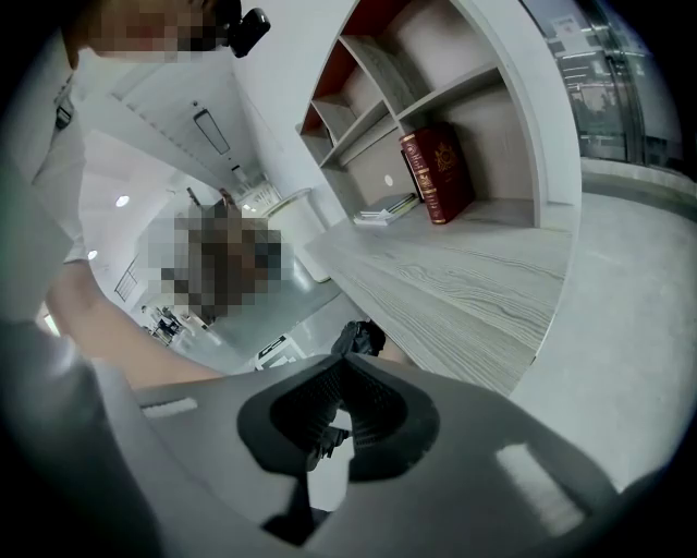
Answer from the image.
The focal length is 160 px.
**Tell me the distance from the viewpoint to the red book @ (436, 173). I need it in cm. Use a full sentence.**
The estimated depth of the red book @ (436, 173) from the camera is 32.4 cm.

**Range to the point at (329, 148)? I need it in cm. Use a full sentence.**
Along the camera's viewing axis, the point at (329, 148) is 81.8 cm out.

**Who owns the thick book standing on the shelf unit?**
I can't tell from the picture who owns that book.

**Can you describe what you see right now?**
I see a tilted fisheye view of a bright room, with my dark gripper pointing toward a wood-grain desk and shelves holding a few books, and a person in light clothing close by on the left.

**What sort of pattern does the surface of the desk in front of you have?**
A pale wood grain

